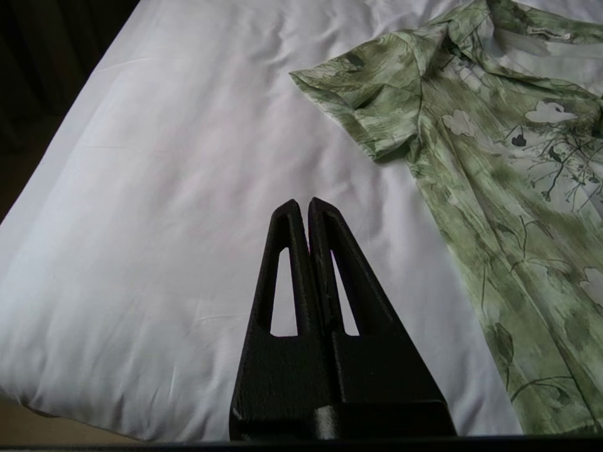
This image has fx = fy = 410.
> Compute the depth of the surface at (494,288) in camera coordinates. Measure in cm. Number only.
33.2
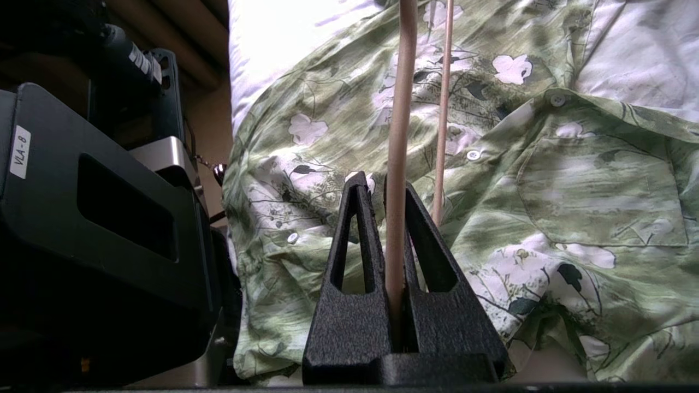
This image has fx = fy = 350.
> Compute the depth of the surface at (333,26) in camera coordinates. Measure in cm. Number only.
49.0
